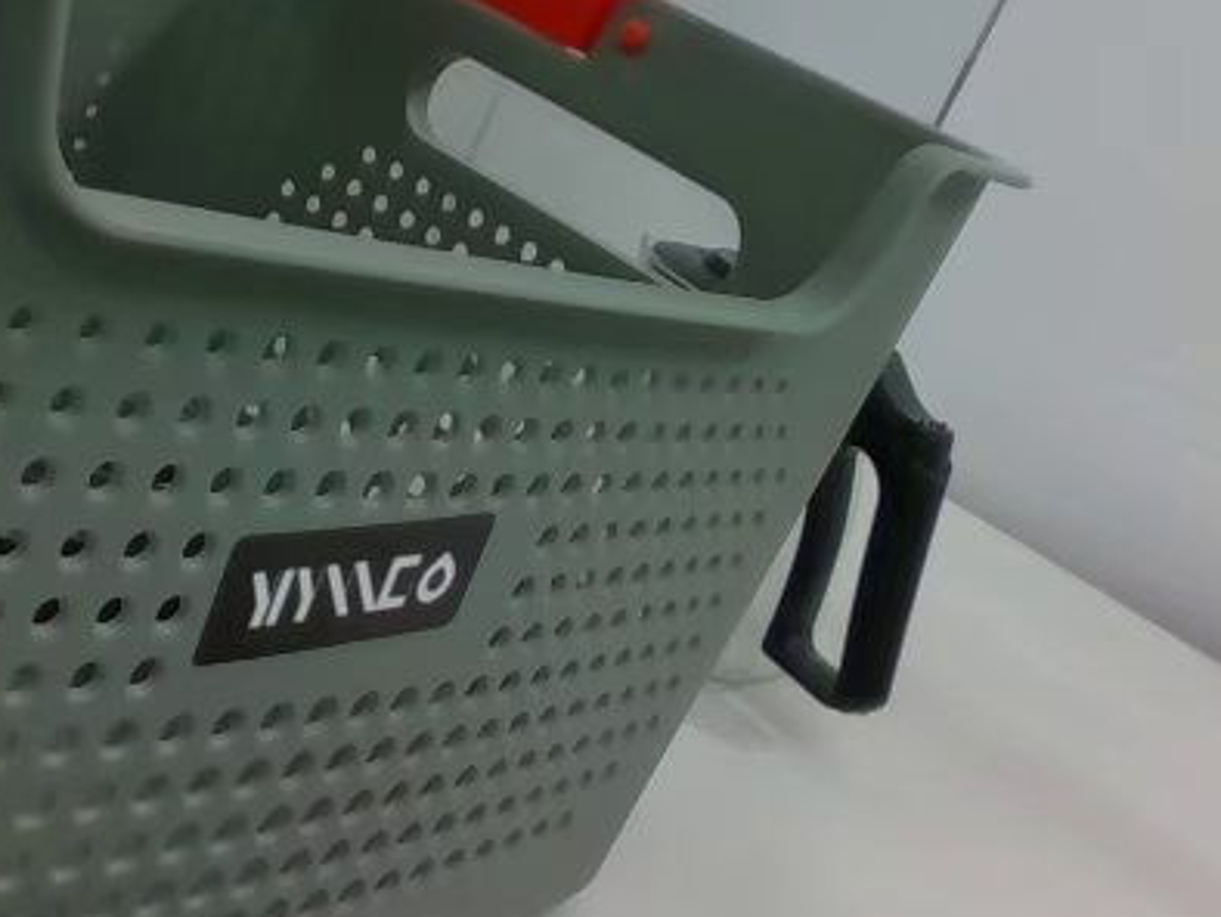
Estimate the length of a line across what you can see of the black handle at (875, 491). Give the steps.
Physical size ~ 10.1 cm
Endpoints: (817, 697), (908, 379)
Apparent size = sqrt((908 - 817)**2 + (697 - 379)**2) = 331 px
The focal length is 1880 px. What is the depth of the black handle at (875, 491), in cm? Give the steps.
Distance from the camera = focal length * physical size / apparent size = 1880 * 10.1 / 331 = 57.4 cm
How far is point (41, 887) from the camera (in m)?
0.272
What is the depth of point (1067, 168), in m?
0.946
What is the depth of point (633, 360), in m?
0.314
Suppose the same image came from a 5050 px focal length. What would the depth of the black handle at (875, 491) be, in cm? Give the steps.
Distance from the camera = focal length * physical size / apparent size = 5050 * 10.1 / 331 = 154.1 cm
